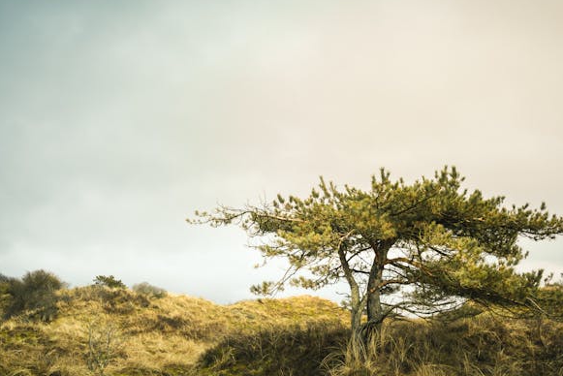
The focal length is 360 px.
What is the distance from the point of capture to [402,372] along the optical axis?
24.9ft

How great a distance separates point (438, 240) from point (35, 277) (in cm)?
2876

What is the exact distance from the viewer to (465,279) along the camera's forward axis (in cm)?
668

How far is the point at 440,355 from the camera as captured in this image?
28.0ft

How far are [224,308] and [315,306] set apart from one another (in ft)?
23.5

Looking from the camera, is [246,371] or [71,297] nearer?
[246,371]

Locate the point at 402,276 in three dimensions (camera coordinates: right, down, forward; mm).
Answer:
(3045, 2246, 8933)

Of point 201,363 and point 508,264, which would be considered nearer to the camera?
point 508,264

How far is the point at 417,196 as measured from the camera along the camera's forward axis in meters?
8.20

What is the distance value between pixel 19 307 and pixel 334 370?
925 inches

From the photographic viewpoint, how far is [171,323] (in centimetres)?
1843

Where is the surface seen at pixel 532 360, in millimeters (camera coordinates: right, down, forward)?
(5718, 3933, 8016)

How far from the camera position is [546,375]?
24.1 feet

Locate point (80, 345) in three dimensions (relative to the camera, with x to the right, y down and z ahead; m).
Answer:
(-7.19, 5.69, 12.79)

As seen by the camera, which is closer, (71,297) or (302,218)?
(302,218)

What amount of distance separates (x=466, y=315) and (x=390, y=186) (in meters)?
3.70

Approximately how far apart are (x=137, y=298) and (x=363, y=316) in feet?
48.2

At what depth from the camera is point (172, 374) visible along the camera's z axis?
35.4 feet

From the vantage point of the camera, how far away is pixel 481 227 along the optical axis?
852 centimetres

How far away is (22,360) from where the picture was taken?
7917 millimetres

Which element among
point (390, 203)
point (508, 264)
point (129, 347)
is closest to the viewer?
point (508, 264)

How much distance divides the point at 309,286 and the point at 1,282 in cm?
2727

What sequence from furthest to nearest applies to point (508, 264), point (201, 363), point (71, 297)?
point (71, 297) > point (201, 363) > point (508, 264)
